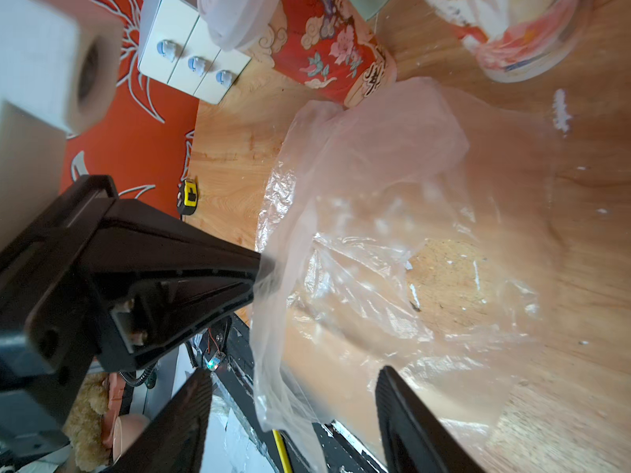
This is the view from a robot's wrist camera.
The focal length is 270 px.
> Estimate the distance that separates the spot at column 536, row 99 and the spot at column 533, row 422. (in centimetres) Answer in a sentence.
The distance from the spot at column 536, row 99 to the spot at column 533, row 422 is 20 centimeters.
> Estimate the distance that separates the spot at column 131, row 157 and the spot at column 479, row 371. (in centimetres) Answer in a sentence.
The distance from the spot at column 131, row 157 to the spot at column 479, row 371 is 80 centimeters.
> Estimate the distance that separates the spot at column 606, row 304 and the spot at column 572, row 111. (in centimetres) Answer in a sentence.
The distance from the spot at column 606, row 304 to the spot at column 572, row 111 is 11 centimeters.
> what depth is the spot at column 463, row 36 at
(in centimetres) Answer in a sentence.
The distance from the camera to the spot at column 463, row 36 is 17 centimeters.
